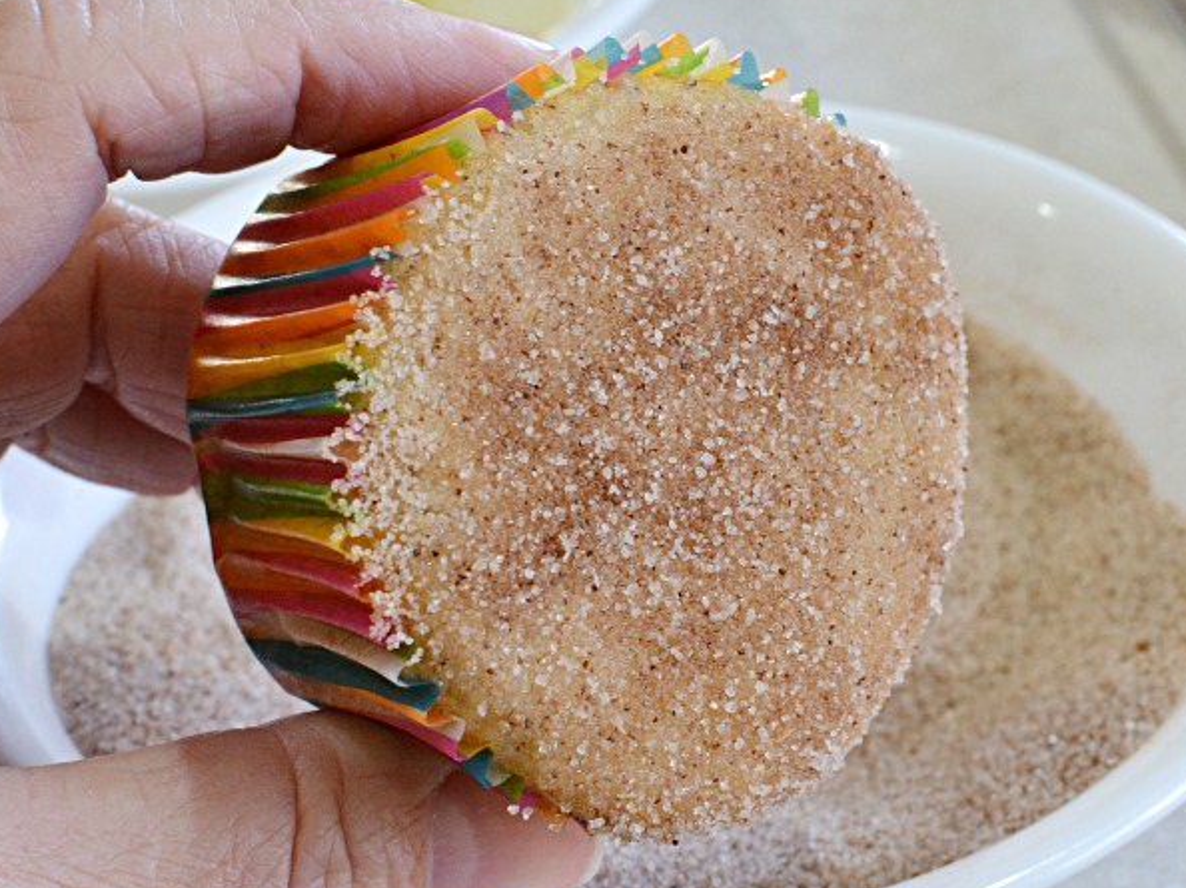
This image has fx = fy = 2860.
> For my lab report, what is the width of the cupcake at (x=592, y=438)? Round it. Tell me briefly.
The real width of the cupcake at (x=592, y=438) is roughly 7 cm.
